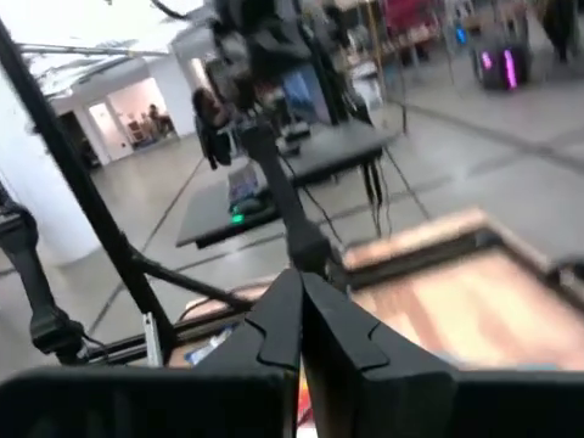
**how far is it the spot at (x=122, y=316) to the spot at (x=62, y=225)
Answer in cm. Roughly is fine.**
180 cm.

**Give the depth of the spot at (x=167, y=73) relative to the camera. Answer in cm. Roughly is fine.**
518 cm.

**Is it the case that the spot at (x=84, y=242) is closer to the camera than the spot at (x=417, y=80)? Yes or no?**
Yes.

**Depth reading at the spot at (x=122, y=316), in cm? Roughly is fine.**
292 cm.

